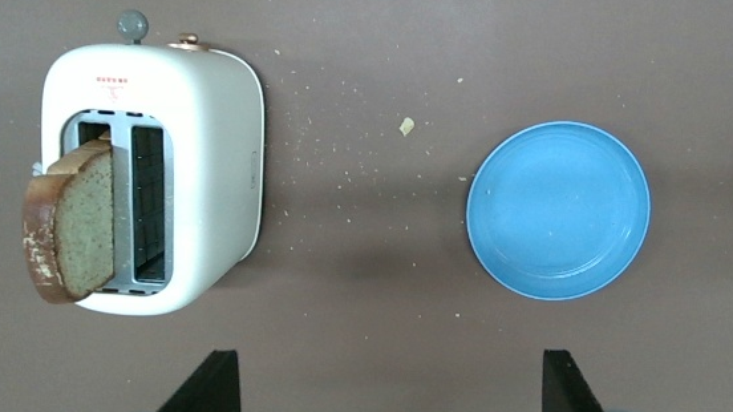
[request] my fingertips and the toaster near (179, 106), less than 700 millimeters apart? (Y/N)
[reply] Y.
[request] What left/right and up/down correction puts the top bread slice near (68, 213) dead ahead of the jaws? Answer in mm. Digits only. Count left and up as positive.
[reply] [236, 13]
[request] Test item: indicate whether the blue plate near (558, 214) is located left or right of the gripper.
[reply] right
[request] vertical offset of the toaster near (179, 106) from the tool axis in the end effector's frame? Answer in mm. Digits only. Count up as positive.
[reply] 88
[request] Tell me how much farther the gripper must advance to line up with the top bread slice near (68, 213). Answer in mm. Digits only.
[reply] 189
